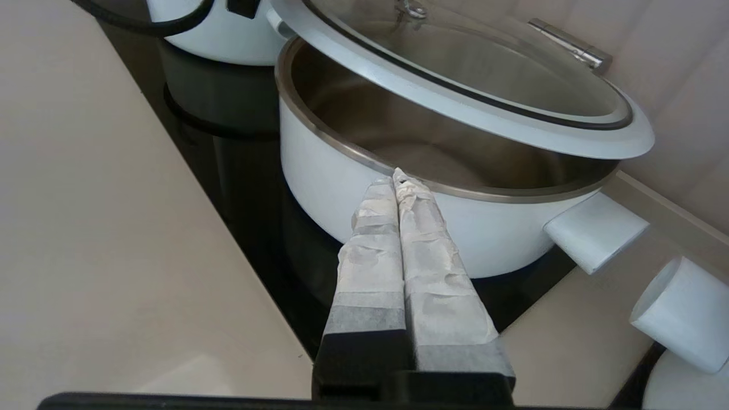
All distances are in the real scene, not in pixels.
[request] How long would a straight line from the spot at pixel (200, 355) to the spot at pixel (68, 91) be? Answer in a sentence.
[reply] A string stretched from the spot at pixel (200, 355) to the spot at pixel (68, 91) would measure 38.7 cm.
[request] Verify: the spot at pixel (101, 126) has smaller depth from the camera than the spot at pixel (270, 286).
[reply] no
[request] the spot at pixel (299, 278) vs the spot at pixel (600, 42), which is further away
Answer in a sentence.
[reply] For the spot at pixel (299, 278) versus the spot at pixel (600, 42), the deeper object is the spot at pixel (600, 42).
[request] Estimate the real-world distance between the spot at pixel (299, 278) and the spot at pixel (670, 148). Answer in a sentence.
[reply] The distance of the spot at pixel (299, 278) from the spot at pixel (670, 148) is about 42.4 cm.
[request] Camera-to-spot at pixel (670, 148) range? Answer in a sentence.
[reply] The spot at pixel (670, 148) is at a depth of 40.2 cm.
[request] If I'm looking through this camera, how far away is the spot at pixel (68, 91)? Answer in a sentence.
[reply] The spot at pixel (68, 91) is at a depth of 42.7 cm.
